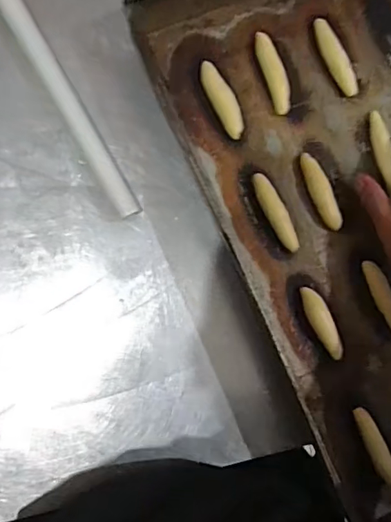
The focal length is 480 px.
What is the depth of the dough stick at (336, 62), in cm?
44.5
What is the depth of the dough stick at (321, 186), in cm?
44.0
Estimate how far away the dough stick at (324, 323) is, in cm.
43.5
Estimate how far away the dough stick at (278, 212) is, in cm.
43.4
